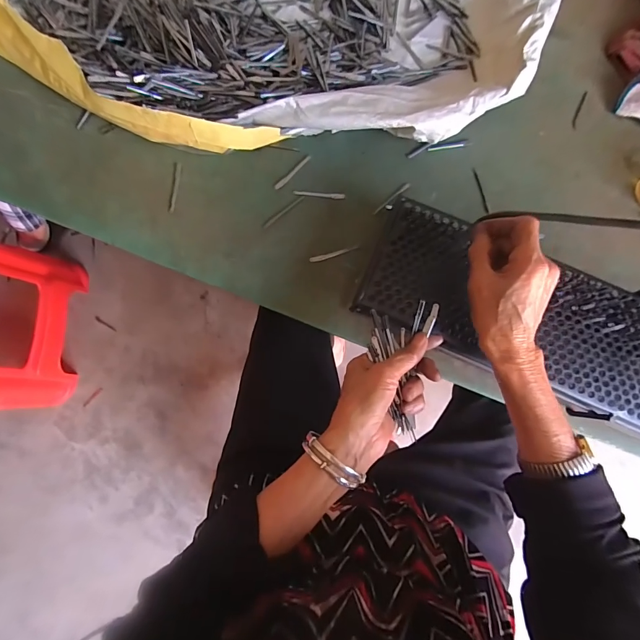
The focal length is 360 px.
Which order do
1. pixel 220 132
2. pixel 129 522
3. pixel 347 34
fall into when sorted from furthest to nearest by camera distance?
pixel 129 522, pixel 347 34, pixel 220 132

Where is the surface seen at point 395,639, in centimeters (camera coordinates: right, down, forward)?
(4.9, 21.0, 23.8)

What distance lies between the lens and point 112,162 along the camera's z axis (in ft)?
1.575

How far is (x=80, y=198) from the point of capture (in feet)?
1.549

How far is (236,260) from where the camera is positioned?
45.8 centimetres

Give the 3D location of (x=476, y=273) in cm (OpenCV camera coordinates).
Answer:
(14.6, -4.3, 33.7)

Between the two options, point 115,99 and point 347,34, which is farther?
point 347,34

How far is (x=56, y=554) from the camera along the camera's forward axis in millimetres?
983

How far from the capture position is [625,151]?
0.533m

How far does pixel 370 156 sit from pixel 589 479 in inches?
17.31

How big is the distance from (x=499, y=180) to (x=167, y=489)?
1.027 meters

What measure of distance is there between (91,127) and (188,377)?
67.7 cm

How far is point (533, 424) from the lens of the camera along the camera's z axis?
32.7cm

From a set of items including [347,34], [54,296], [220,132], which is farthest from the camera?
[54,296]

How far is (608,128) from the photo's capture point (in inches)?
20.99

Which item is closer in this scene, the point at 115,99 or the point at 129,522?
the point at 115,99

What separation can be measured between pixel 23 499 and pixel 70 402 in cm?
28.6

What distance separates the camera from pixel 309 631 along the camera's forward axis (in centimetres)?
23.1

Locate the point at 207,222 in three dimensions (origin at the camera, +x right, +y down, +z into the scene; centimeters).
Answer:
(-14.5, -12.5, 46.5)

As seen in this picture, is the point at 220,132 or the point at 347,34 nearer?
the point at 220,132

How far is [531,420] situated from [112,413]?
1.017 metres

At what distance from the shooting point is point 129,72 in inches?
17.12

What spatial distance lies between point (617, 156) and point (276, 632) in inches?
27.90
